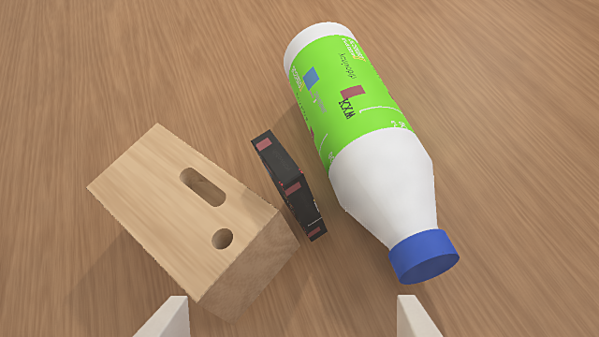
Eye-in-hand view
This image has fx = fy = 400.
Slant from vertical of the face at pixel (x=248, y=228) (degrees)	90
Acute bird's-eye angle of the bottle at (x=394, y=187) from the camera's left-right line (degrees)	74
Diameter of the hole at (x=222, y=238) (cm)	1.1
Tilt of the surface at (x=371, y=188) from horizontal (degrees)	36
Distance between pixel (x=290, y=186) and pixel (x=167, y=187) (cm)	8.0
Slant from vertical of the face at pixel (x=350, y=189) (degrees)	34
